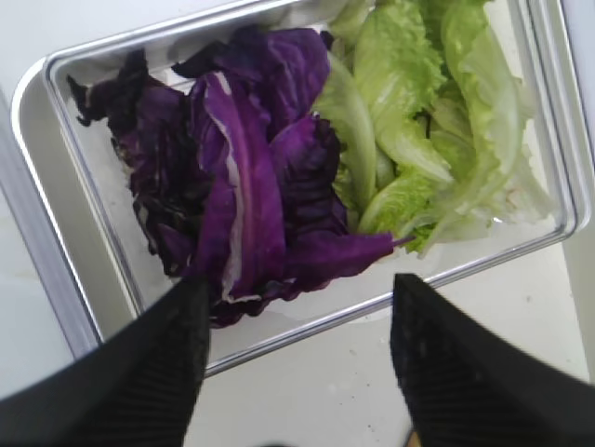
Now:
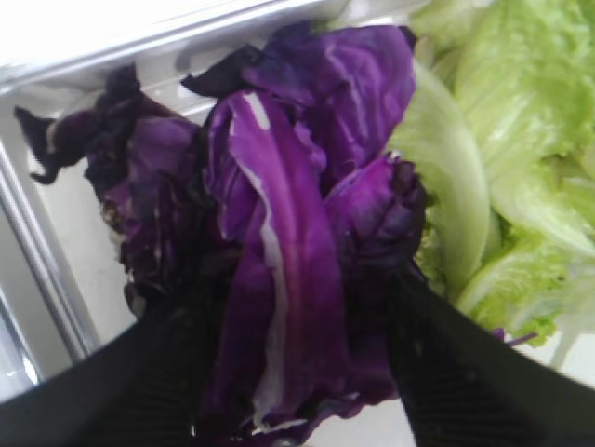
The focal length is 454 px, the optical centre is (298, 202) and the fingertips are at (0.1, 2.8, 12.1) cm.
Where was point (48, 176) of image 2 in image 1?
[86, 121]
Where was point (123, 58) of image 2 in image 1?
[135, 45]
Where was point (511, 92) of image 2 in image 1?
[386, 71]
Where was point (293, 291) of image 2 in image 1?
[247, 200]
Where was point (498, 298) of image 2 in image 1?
[390, 214]
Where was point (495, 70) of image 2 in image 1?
[375, 56]
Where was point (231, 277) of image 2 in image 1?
[206, 197]
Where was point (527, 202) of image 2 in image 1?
[404, 146]
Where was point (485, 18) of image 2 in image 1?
[365, 23]
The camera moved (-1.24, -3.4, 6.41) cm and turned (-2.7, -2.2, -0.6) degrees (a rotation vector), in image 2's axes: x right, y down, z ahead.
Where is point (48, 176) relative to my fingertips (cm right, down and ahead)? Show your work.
In image 1: (86, 121)
Lens distortion: small
Corrected for the turn = (86, 121) rotated by (2.7, 2.2, 0.6) degrees = (106, 98)
Parallax in y = 98 - 176 = -78 px
Pixels from centre = 98 - 202 = -104 px
Depth = (focal length * move down - pixels from centre * move ahead) / parallax = (454 * (-3.4) - (-104) * 6.41) / (-78) = (-1543.6 - (-666.64)) / (-78) = -876.96 / (-78) = 11.2 cm
Right of the camera = (x - centre x) * depth / focal length = (48 - 298) * 11.2 / 454 = -6.2 cm
Down from the camera = (y - centre y) * depth / focal length = (176 - 202) * 11.2 / 454 = -0.6 cm
From the fingertips = (right, down, depth) - fingertips = (-6.2, -0.6, 11.2) - (0.1, 2.8, 12.1) = (-6.3, -3.4, -0.9) cm
Would closing now pinch that exact spot? no
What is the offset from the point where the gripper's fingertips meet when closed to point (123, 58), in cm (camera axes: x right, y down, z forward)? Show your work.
In image 1: (135, 45)
Lens distortion: small
Corrected for the turn = (135, 45) rotated by (2.7, 2.2, 0.6) degrees = (154, 21)
Parallax in y = 21 - 58 = -37 px
Pixels from centre = 21 - 202 = -181 px
Depth = (focal length * move down - pixels from centre * move ahead) / parallax = (454 * (-3.4) - (-181) * 6.41) / (-37) = (-1543.6 - (-1160.21)) / (-37) = -383.39 / (-37) = 10.4 cm
Right of the camera = (x - centre x) * depth / focal length = (123 - 298) * 10.4 / 454 = -4.0 cm
Down from the camera = (y - centre y) * depth / focal length = (58 - 202) * 10.4 / 454 = -3.3 cm
From the fingertips = (right, down, depth) - fingertips = (-4.0, -3.3, 10.4) - (0.1, 2.8, 12.1) = (-4.1, -6.1, -1.7) cm
Would closing now pinch that exact spot? no
